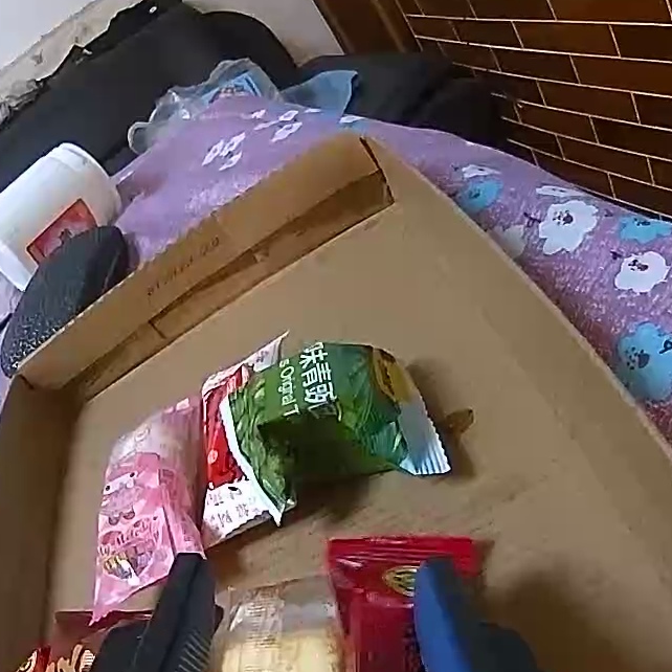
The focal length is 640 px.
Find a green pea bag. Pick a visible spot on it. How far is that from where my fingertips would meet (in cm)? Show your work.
Where the fingertips would meet: at (314, 581), depth ~ 12.9 cm
Green pea bag: at (339, 410), depth ~ 16.6 cm
Forward = object depth - fingertip depth = 16.6 - 12.9 = 3.7 cm
Right of the fingertips ~ 0.7 cm
Down from the fingertips ~ -3.5 cm
Distance = sqrt(forward**2 + right**2 + down**2) = sqrt(3.7**2 + 0.7**2 + (-3.5)**2) = 5.1 cm
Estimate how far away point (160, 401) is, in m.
0.274
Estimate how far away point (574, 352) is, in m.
0.135
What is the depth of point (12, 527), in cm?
24.3
